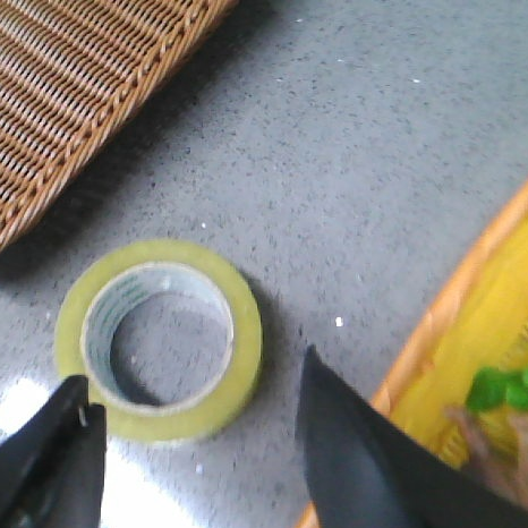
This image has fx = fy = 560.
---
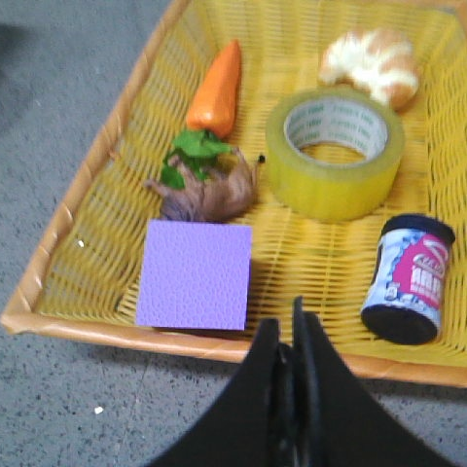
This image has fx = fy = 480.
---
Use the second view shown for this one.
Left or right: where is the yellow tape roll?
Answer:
Right.
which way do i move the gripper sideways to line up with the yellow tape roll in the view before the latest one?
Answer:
Left.
